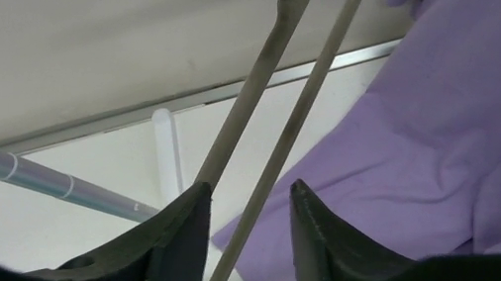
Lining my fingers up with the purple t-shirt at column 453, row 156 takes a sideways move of 24.1 centimetres right.
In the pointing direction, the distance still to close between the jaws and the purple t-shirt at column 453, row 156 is 20.7 centimetres.
